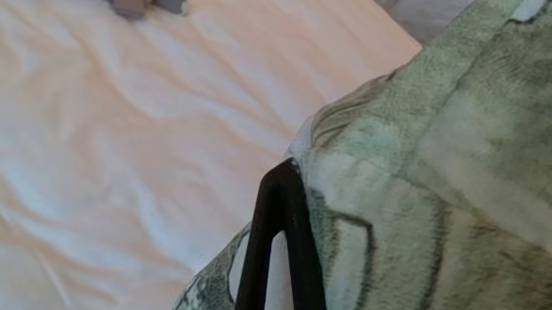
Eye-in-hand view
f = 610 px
<question>Can you tell me which is farther away, the surface at [239, 203] or the surface at [16, 251]? Return JSON.</question>
<answer>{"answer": "surface at [239, 203]"}</answer>
<question>How far away from the viewer does the surface at [403, 11] sit, in millimeters? Return JSON.</question>
<answer>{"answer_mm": 1189}</answer>
<question>The surface at [287, 51] — depth, in millimeters? Return JSON.</question>
<answer>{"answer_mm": 653}</answer>
<question>What's the depth of the surface at [39, 285] in this frame, in millimeters? Return JSON.</question>
<answer>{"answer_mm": 371}</answer>
<question>Distance of the surface at [166, 291] from the lens, in millimeters? Return JSON.</question>
<answer>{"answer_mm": 407}</answer>
<question>The surface at [125, 289] is how far from the camera, in millimeters? Return JSON.</question>
<answer>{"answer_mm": 394}</answer>
<question>I want to know how far the surface at [239, 203] is from the surface at [39, 285]. Report lengths in millimeters. Return JSON.</question>
<answer>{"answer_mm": 169}</answer>
